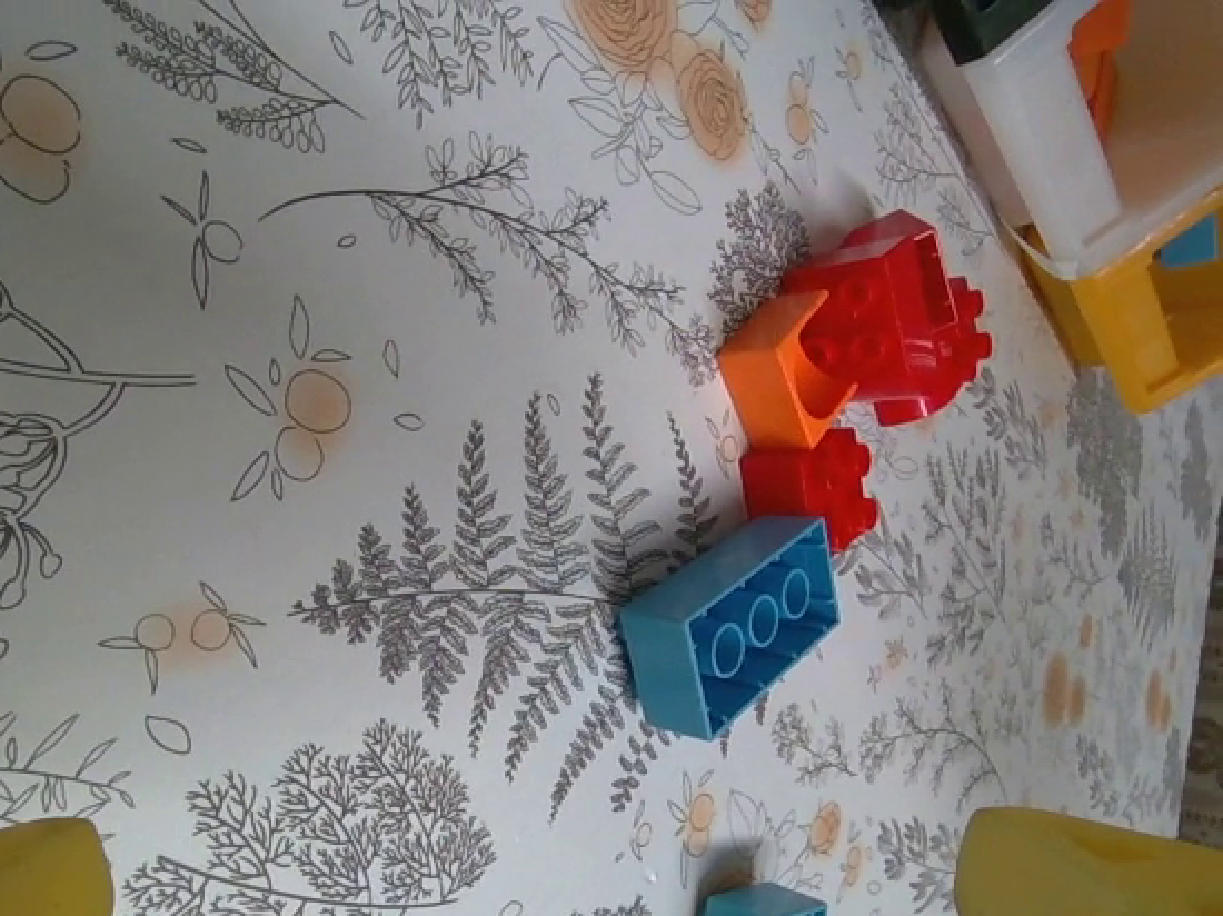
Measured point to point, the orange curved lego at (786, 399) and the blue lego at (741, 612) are 2.3 inches apart.
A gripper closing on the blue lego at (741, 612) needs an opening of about 1.4 inches.
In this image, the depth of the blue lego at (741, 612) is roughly 8.2 inches.
